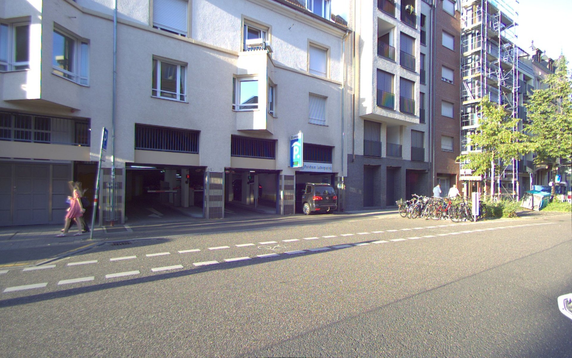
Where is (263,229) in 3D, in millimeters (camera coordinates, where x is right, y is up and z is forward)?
(-847, -1611, 10143)

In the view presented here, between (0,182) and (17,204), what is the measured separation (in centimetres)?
89

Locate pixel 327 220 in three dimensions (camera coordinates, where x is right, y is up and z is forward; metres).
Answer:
(1.72, -1.68, 12.96)

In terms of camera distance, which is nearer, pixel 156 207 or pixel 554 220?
pixel 554 220

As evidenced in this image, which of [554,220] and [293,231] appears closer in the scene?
[293,231]

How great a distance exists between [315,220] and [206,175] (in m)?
5.18

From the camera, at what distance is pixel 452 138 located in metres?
25.2

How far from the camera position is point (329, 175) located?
18.3 meters

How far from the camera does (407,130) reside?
2154 centimetres

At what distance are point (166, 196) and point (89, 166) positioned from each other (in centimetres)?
483

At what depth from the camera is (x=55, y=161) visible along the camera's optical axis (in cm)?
1115

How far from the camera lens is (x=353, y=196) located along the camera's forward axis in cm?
1831

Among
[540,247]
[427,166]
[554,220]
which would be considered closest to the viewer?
[540,247]

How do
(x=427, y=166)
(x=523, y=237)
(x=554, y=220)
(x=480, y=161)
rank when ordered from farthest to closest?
1. (x=427, y=166)
2. (x=480, y=161)
3. (x=554, y=220)
4. (x=523, y=237)

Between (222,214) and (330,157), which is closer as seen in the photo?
(222,214)

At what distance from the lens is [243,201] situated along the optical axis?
63.9 feet

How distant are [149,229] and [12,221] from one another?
527 centimetres

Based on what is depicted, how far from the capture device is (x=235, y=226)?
10896 millimetres

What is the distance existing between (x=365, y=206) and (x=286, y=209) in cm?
624

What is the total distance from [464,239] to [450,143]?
64.6ft

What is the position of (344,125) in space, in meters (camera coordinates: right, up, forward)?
(3.43, 3.27, 17.88)

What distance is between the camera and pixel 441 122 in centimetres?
2427

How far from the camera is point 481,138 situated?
16.6 metres
